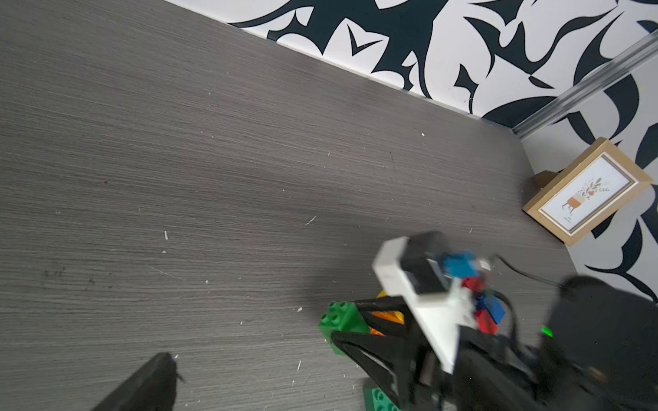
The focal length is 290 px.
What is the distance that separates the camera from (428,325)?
0.204 metres

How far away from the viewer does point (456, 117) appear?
29.22 inches

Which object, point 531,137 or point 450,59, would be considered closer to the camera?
point 450,59

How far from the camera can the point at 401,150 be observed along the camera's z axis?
588 mm

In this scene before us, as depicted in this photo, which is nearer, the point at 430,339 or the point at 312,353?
the point at 430,339

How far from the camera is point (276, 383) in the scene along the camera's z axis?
31.2 cm

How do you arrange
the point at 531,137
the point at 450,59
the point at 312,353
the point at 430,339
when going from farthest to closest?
the point at 531,137, the point at 450,59, the point at 312,353, the point at 430,339

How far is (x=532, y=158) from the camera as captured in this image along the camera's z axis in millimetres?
849

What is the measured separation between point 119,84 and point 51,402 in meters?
0.339

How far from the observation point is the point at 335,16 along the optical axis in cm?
55.2

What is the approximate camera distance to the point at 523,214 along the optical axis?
0.698m

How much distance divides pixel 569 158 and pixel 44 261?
41.28 inches

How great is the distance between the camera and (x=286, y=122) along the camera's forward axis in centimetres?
47.7

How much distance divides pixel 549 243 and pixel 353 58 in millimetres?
589

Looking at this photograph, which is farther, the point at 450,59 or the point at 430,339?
the point at 450,59

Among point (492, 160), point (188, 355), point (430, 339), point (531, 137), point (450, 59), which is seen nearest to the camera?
point (430, 339)

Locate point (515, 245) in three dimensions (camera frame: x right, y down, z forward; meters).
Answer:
(0.384, 0.078, 0.633)

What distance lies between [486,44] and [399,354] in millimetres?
667

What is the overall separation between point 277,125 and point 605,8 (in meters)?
0.702

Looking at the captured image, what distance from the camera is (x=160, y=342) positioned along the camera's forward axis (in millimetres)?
277

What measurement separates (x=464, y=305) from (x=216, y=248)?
10.38 inches

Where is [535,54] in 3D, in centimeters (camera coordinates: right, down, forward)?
(46.4, -32.1, 69.5)

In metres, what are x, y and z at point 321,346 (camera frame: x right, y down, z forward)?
(-0.011, 0.159, 0.352)
